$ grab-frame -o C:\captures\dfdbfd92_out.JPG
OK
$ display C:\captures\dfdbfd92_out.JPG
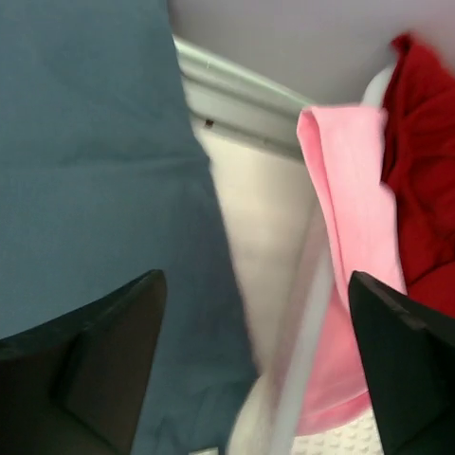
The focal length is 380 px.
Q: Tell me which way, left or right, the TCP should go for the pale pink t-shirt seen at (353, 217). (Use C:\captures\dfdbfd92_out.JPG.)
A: My answer: right.
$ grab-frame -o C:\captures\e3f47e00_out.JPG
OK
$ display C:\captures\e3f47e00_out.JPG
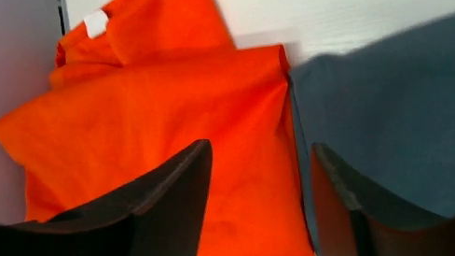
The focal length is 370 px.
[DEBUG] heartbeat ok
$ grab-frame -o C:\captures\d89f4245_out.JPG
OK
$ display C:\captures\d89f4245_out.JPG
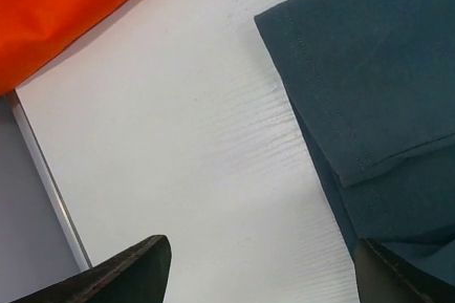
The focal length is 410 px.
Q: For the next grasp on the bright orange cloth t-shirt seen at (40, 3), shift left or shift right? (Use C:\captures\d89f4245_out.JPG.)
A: For the bright orange cloth t-shirt seen at (40, 3), it's left.
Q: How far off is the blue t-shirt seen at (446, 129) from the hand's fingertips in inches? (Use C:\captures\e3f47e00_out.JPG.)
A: It measures 5.1 inches.
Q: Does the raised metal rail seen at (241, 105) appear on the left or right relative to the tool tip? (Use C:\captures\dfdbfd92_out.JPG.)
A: Looks like left.
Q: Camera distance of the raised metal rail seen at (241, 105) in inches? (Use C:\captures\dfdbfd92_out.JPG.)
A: The depth is 12.8 inches.
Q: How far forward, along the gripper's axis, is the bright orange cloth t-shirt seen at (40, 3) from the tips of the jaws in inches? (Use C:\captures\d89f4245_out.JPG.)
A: Around 7.4 inches forward.
